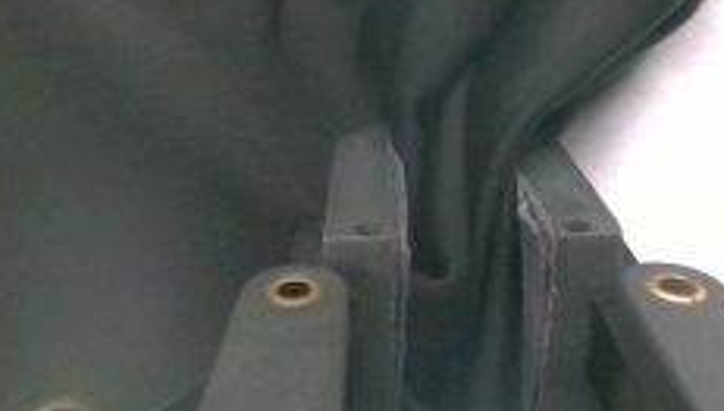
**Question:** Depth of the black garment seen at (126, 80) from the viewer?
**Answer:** 0.161 m

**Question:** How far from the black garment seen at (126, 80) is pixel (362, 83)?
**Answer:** 0.058 m

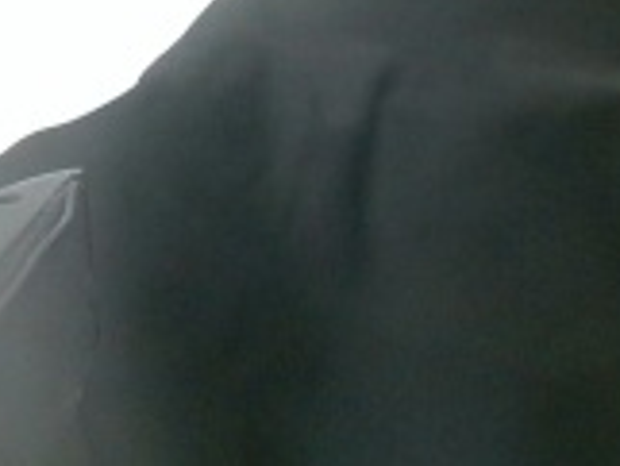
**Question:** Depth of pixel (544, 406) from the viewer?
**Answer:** 0.139 m

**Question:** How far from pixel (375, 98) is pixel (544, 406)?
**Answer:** 0.078 m

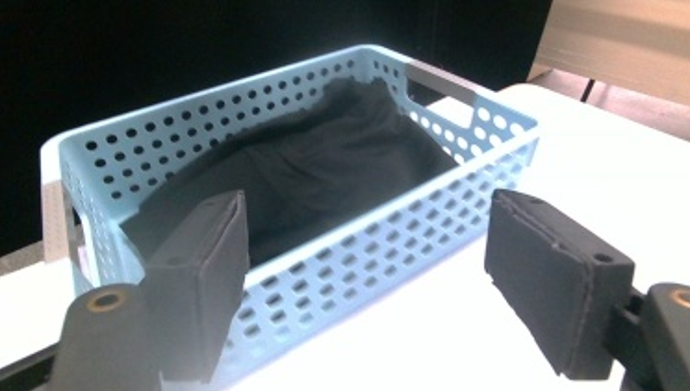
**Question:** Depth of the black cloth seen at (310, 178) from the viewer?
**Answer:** 0.330 m

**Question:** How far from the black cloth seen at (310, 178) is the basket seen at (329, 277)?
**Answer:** 0.131 m

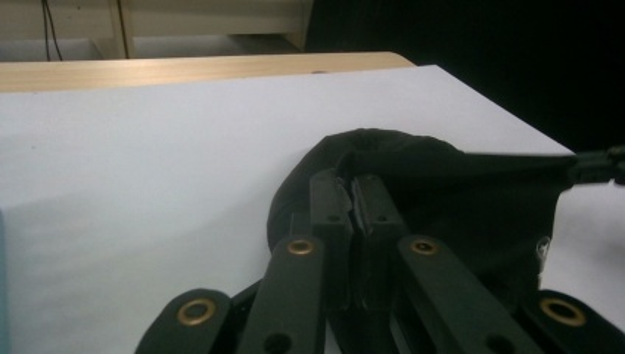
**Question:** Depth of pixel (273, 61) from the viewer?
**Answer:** 0.499 m

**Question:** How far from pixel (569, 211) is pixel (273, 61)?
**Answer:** 0.438 m

